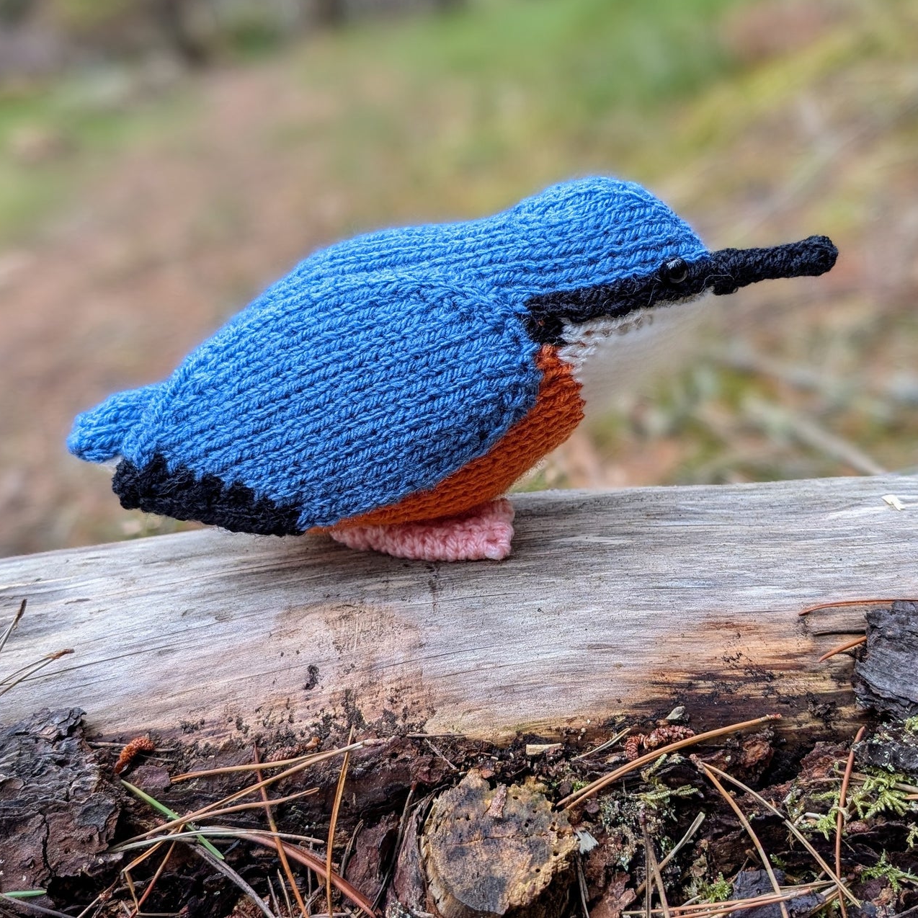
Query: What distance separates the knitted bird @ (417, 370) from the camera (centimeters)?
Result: 22.7 cm.
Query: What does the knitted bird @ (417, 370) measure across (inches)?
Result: 2.6 in.
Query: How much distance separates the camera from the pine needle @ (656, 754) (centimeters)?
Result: 21.8 cm.
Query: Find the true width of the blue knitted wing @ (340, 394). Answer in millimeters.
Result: 44 mm.
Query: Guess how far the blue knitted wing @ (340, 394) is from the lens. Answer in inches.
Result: 9.0 in.
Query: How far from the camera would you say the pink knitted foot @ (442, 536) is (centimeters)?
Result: 25.3 cm.
